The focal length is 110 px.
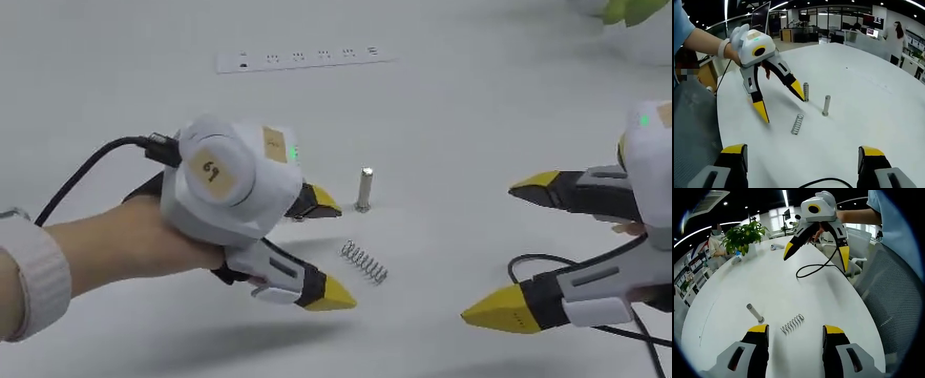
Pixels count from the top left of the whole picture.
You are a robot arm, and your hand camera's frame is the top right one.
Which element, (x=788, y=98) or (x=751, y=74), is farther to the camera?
(x=788, y=98)

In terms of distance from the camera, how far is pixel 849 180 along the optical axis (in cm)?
12.8

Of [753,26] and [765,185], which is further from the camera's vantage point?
[753,26]

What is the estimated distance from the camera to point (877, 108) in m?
0.267

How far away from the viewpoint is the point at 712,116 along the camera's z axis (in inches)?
10.88

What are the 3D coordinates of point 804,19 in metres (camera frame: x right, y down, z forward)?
(0.226, -3.485, 4.014)

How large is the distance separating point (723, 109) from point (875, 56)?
111.5 centimetres

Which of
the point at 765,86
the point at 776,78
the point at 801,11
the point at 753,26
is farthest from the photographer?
the point at 801,11

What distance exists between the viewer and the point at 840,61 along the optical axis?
1.843 feet

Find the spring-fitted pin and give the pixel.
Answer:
[806, 91]

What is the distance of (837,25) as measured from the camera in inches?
182.87

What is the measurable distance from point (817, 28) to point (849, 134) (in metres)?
5.711

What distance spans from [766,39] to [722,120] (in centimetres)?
26.6

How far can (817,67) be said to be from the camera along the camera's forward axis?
497mm

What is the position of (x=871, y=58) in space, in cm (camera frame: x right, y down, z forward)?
(56.9, -29.5, 67.3)

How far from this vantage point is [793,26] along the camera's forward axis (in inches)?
183.87

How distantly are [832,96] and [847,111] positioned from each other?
0.075 meters

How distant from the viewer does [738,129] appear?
23.2cm
